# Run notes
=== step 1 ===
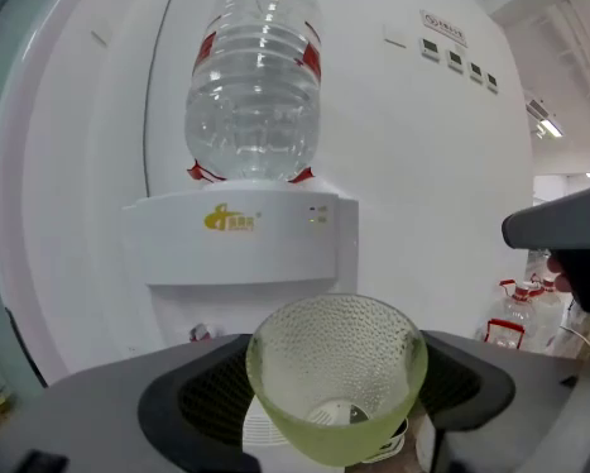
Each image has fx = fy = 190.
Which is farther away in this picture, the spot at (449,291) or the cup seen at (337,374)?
spot at (449,291)

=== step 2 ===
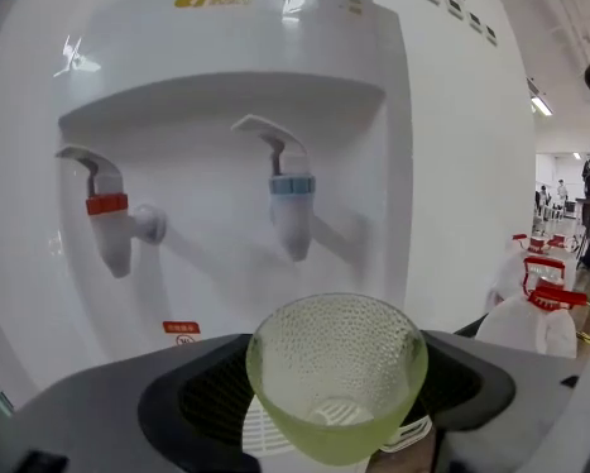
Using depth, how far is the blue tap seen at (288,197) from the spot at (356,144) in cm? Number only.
7.8

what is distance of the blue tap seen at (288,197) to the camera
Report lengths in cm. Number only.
9.1

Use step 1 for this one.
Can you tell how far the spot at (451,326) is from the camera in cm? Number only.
59.5

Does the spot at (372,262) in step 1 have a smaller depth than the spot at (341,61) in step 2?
Nope.

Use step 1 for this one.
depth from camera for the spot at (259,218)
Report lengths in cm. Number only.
21.1

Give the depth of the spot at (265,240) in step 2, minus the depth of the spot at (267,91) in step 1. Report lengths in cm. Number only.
-9.0

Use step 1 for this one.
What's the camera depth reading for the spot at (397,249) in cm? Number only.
53.2

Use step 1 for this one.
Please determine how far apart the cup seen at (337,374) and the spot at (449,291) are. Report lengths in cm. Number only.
75.1

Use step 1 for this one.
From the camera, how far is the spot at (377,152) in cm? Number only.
49.0

